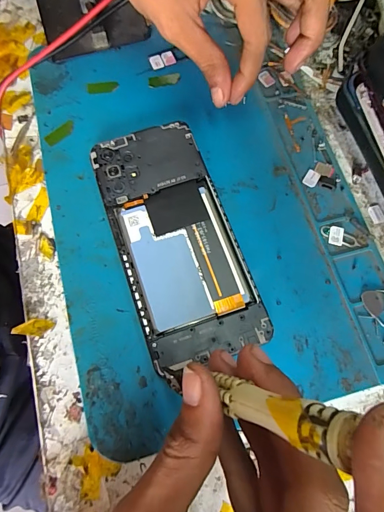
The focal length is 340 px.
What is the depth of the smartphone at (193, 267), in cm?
21.8
